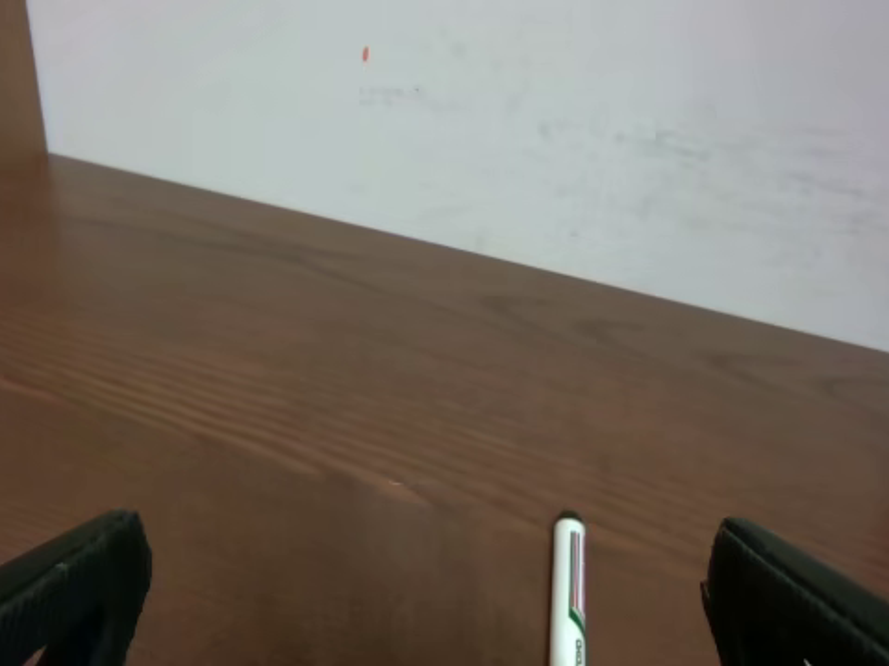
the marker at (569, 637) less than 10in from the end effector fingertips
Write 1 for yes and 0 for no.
1
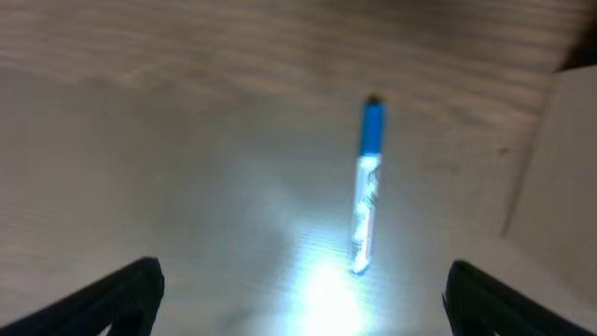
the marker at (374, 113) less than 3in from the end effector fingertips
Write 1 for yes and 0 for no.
0
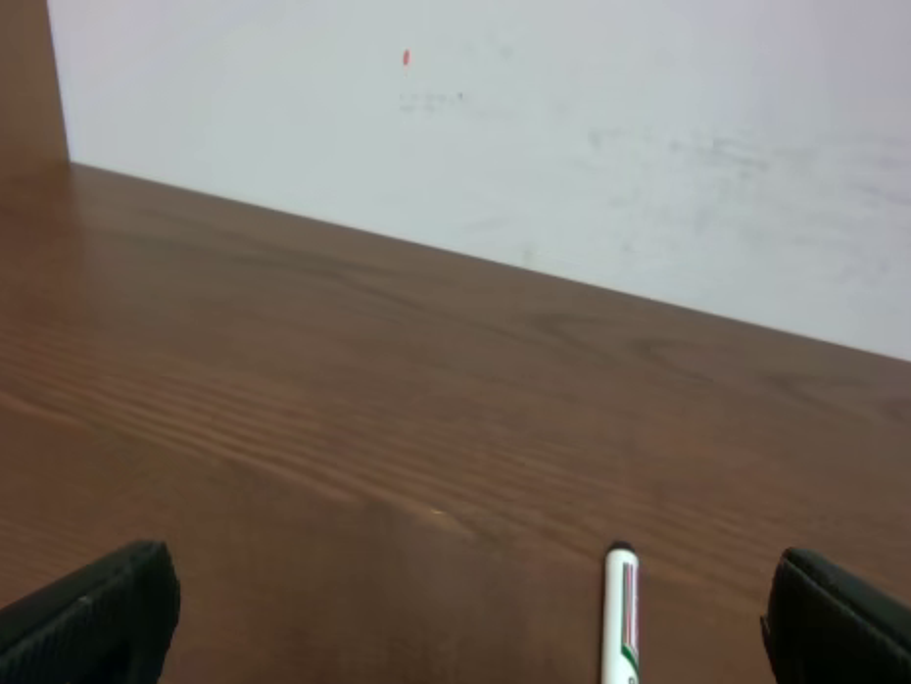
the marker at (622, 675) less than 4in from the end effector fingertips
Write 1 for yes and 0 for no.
0
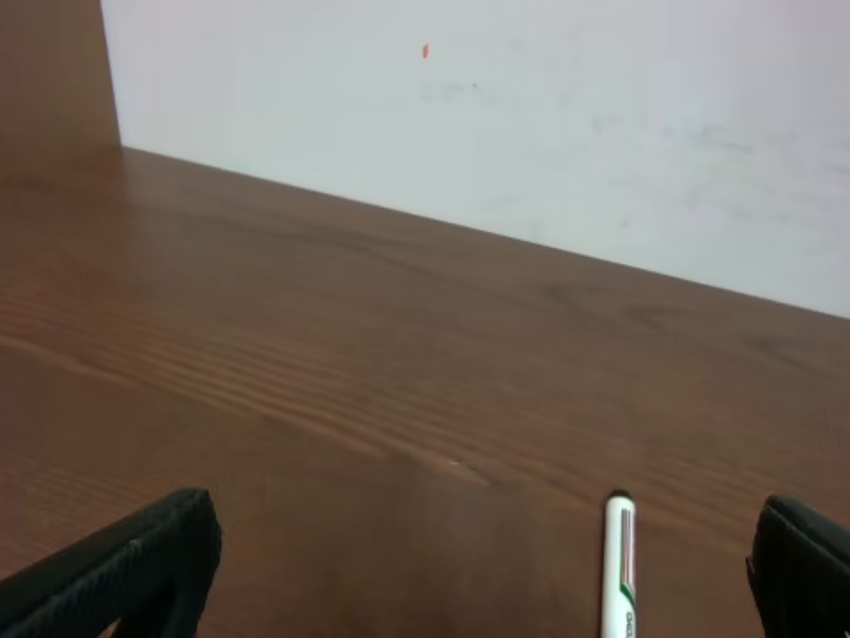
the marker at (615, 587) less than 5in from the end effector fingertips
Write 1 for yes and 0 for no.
0
